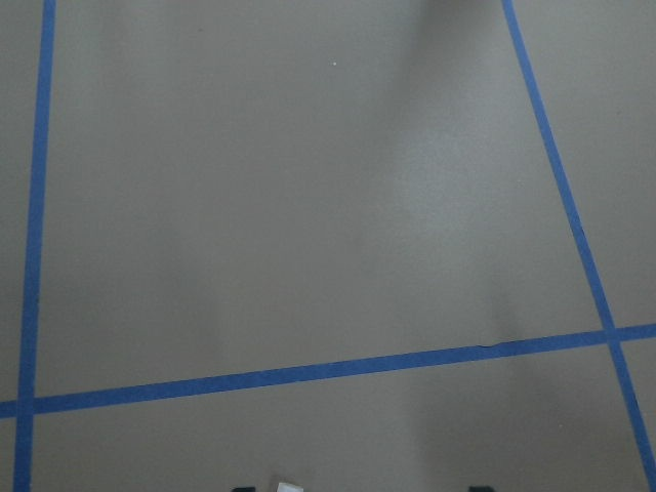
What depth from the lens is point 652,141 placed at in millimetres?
410

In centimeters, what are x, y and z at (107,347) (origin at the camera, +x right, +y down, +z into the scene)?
(-14.5, 6.6, 31.2)

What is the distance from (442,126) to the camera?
39.2cm

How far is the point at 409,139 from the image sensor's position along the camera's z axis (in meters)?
0.385

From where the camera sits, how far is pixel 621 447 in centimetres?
32.7

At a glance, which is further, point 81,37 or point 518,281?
point 81,37

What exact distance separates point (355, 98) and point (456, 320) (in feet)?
0.638

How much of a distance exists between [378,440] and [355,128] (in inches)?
9.19

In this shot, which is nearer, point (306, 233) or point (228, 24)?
point (306, 233)

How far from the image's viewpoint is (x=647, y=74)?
432 millimetres

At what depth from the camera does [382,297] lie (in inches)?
13.47

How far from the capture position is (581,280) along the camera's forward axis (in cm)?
36.3

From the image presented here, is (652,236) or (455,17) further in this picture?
(455,17)

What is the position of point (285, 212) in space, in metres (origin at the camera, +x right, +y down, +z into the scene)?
(-0.032, -0.026, 0.355)

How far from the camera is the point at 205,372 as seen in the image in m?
0.314

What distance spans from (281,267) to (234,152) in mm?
98

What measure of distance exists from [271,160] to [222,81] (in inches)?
3.15

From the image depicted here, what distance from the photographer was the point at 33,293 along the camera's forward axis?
0.318 meters

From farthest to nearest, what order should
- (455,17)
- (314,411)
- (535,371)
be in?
1. (455,17)
2. (535,371)
3. (314,411)

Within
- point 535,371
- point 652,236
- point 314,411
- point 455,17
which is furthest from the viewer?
point 455,17

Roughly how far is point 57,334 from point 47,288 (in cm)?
3.3

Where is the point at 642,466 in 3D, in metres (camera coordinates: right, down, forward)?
(0.216, 0.151, 0.325)

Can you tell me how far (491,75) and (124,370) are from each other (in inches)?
14.67
